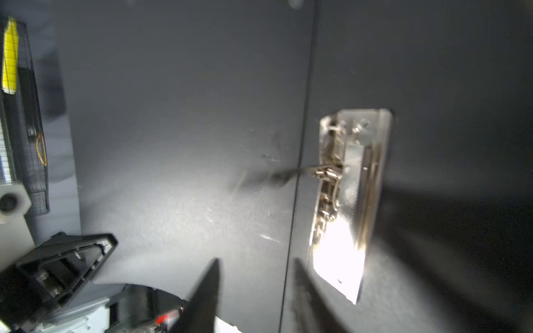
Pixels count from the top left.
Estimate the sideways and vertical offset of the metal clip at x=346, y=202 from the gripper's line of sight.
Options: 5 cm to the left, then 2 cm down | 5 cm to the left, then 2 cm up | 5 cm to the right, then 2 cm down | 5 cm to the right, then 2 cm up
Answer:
5 cm to the right, then 2 cm up
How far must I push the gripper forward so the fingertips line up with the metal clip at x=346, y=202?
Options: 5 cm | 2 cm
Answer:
2 cm
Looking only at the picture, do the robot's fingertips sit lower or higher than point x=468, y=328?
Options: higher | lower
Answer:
higher
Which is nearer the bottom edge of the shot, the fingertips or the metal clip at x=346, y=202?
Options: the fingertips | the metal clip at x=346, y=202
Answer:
the fingertips
